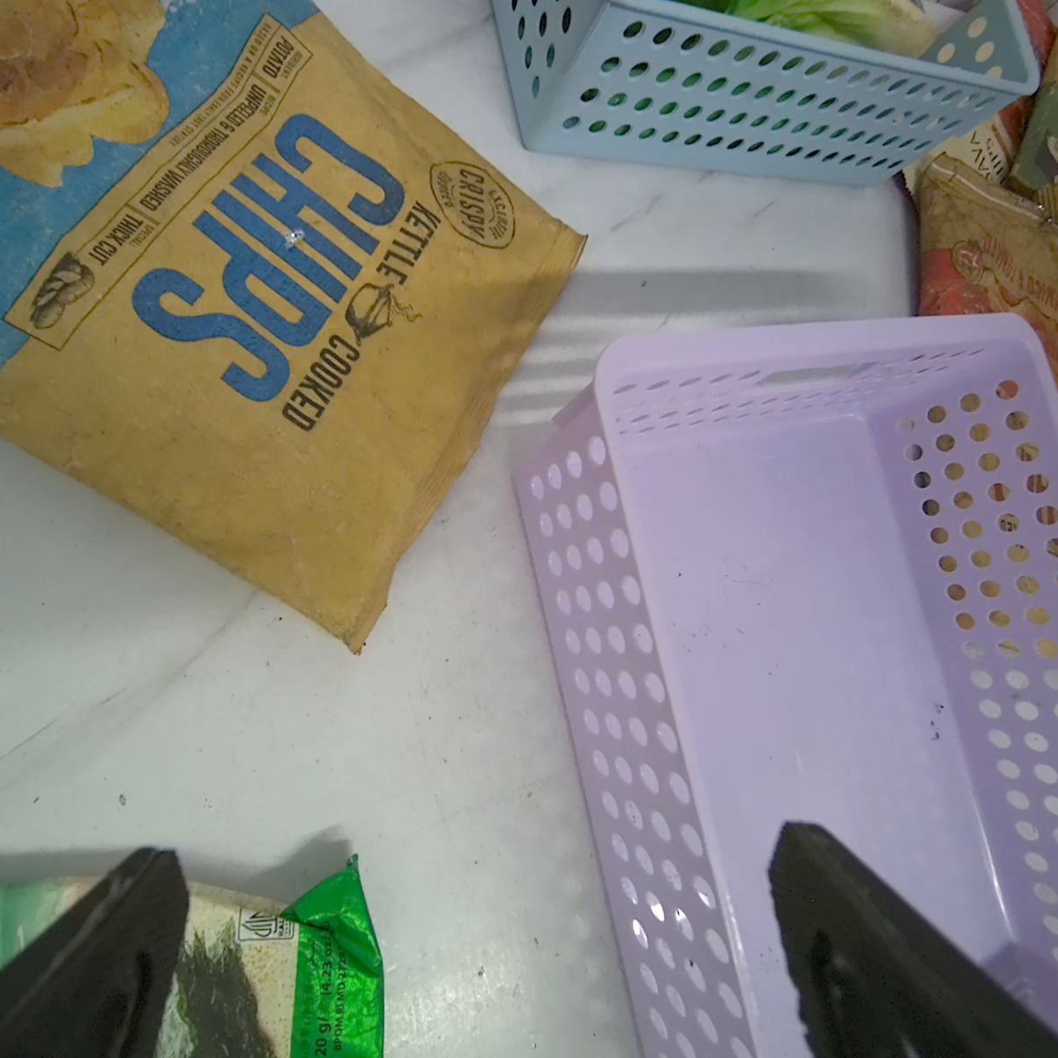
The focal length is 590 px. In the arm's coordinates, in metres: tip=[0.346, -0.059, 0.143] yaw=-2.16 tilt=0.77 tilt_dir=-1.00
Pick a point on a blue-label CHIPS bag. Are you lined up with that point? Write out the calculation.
Blue-label CHIPS bag: pixel (123, 214)
Spot straight below the gripper: (313, 764)
Gap right in the picture ≈ -0.076 m
Gap up in the picture ≈ 0.169 m
Picture right, in the arm's axes = (cos(yaw), sin(yaw)) = (cos(-2.16), sin(-2.16)) = (-0.556, -0.831)
Picture up, in the arm's axes = (-sin(yaw), cos(yaw)) = (0.831, -0.556)
Move = gap right × picture right + gap up × picture up = -0.076 × (-0.556, -0.831) + 0.169 × (0.831, -0.556) = (0.183, -0.031) m
Target = tip + move = (0.346, -0.059) + (0.183, -0.031) = (0.529, -0.090) m
Distance to move = √(0.183² + (-0.031)²) = 0.186 m
Lined up (within 0.02 m)? 0.186 ≥ 0.02, so no
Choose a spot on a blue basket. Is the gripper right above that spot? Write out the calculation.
Blue basket: pixel (658, 82)
Spot straight below the gripper: (313, 764)
Gap right in the picture ≈ 0.126 m
Gap up in the picture ≈ 0.266 m
Picture right, in the arm's axes = (cos(yaw), sin(yaw)) = (cos(-2.16), sin(-2.16)) = (-0.556, -0.831)
Picture up, in the arm's axes = (-sin(yaw), cos(yaw)) = (0.831, -0.556)
Move = gap right × picture right + gap up × picture up = 0.126 × (-0.556, -0.831) + 0.266 × (0.831, -0.556) = (0.151, -0.253) m
Target = tip + move = (0.346, -0.059) + (0.151, -0.253) = (0.497, -0.312) m
Distance to move = √(0.151² + (-0.253)²) = 0.295 m
Lined up (within 0.02 m)? 0.295 ≥ 0.02, so no
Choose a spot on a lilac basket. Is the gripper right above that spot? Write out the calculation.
Lilac basket: pixel (846, 641)
Spot straight below the gripper: (313, 764)
Gap right in the picture ≈ 0.260 m
Gap up in the picture ≈ 0.045 m
Picture right, in the arm's axes = (cos(yaw), sin(yaw)) = (cos(-2.16), sin(-2.16)) = (-0.556, -0.831)
Picture up, in the arm's axes = (-sin(yaw), cos(yaw)) = (0.831, -0.556)
Move = gap right × picture right + gap up × picture up = 0.260 × (-0.556, -0.831) + 0.045 × (0.831, -0.556) = (-0.107, -0.241) m
Target = tip + move = (0.346, -0.059) + (-0.107, -0.241) = (0.239, -0.300) m
Distance to move = √((-0.107)² + (-0.241)²) = 0.264 m
Lined up (within 0.02 m)? 0.264 ≥ 0.02, so no
